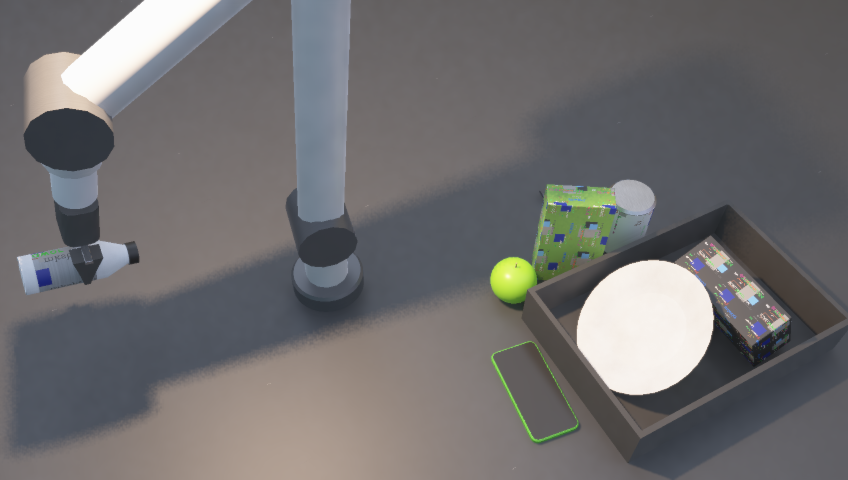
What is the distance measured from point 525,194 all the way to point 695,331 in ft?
1.30

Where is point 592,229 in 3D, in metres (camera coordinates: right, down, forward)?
(0.243, -0.015, 1.133)

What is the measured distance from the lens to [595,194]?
1.11 meters

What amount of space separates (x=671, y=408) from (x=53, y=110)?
0.86m

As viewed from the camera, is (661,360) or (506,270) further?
(506,270)

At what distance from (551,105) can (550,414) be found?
0.65 m

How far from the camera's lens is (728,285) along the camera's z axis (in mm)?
1097

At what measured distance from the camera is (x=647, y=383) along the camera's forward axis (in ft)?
3.52

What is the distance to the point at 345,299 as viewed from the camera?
1.18m

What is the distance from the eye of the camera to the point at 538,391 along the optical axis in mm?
1101

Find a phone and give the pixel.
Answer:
(534, 392)

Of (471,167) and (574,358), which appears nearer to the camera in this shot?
(574,358)

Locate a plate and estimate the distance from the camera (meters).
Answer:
[645, 326], 1.124 meters

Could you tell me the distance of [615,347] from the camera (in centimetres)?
113.8

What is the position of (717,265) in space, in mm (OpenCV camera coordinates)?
(416, 36, 1115)

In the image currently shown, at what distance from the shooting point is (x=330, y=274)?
115.5cm

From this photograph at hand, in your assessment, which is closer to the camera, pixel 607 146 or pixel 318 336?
pixel 318 336

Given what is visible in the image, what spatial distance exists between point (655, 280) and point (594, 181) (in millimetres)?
286

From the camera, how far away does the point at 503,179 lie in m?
1.37
